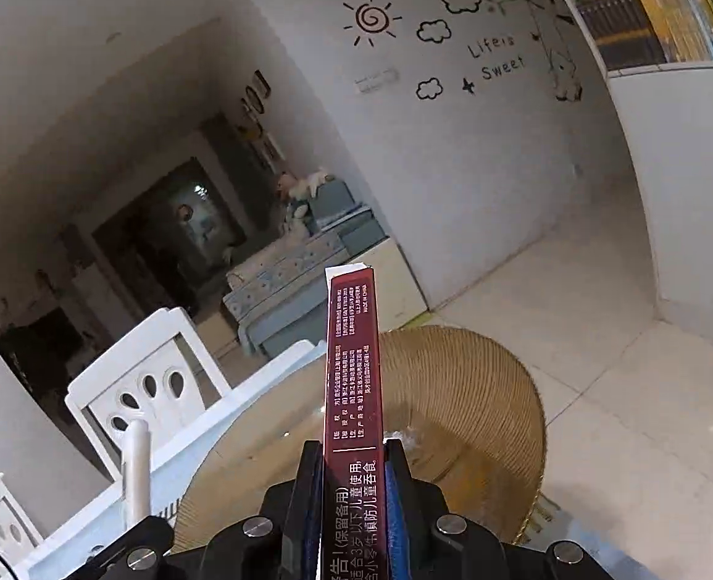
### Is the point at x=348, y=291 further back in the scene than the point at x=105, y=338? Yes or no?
No.

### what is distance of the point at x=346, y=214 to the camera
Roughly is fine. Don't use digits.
Seven feet.

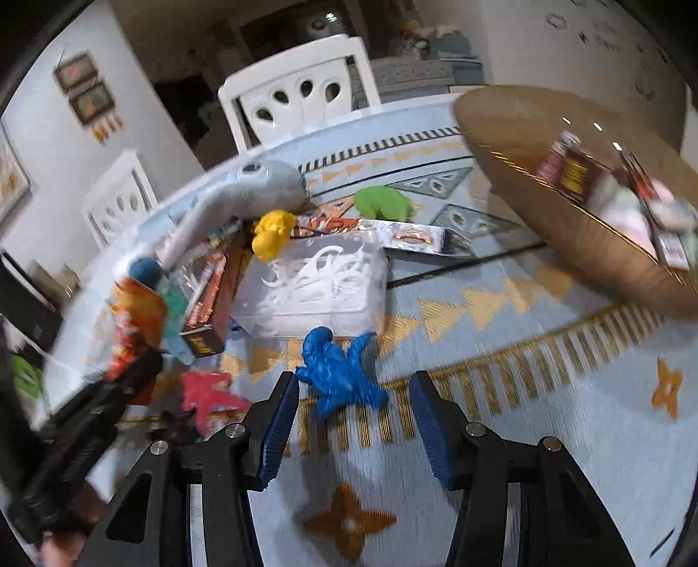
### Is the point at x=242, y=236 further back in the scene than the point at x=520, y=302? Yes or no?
Yes.

